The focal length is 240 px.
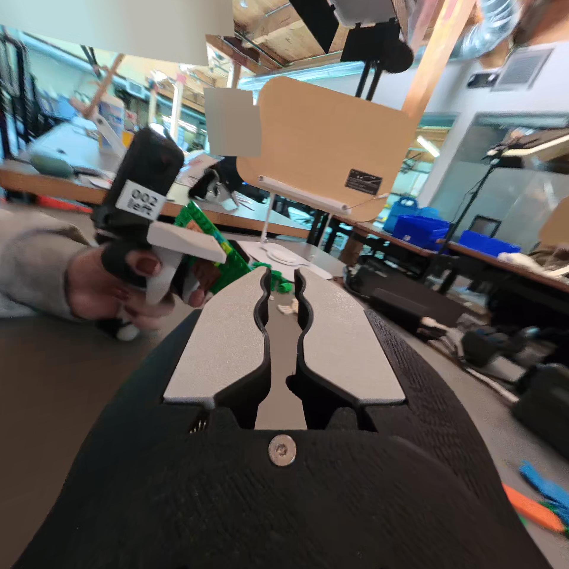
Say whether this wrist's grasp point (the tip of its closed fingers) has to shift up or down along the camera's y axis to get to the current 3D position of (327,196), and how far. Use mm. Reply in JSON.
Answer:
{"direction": "up", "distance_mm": 181}

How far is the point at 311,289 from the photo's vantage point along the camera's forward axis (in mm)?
106

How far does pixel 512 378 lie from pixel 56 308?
2.054ft

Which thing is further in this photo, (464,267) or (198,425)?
(464,267)

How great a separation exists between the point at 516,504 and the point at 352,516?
0.878ft

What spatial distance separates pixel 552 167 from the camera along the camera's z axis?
2.627m

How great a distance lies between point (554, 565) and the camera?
0.545ft

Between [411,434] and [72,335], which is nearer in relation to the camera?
[411,434]

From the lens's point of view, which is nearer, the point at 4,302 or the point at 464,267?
the point at 4,302

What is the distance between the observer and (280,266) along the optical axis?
54.1cm

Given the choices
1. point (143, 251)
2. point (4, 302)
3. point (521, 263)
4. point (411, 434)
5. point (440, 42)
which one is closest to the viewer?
point (411, 434)

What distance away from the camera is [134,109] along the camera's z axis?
4889 millimetres

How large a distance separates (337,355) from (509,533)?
1.81 inches

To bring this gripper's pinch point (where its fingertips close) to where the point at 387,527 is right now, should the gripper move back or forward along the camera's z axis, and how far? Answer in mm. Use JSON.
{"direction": "back", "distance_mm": 104}

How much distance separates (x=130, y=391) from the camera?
0.065 m

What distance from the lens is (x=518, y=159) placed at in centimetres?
120.6

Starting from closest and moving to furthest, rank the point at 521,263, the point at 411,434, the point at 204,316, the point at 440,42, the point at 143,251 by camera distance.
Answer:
1. the point at 411,434
2. the point at 204,316
3. the point at 143,251
4. the point at 521,263
5. the point at 440,42

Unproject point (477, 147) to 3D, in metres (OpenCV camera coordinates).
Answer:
(2.605, -1.852, 3.226)

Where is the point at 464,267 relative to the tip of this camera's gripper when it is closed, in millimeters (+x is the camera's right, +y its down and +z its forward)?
(1086, -95, 1295)

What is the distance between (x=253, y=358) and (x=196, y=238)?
0.350 ft

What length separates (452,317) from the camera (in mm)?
489

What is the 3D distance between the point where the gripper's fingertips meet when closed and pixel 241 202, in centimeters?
87.7

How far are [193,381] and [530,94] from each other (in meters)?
4.425

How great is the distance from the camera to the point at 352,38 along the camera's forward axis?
68.4 cm

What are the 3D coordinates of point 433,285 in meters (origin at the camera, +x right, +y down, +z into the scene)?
(1.501, 0.013, 2.411)

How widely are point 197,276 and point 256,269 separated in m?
0.064

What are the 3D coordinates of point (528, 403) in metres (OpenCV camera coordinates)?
(0.296, 0.144, 0.289)
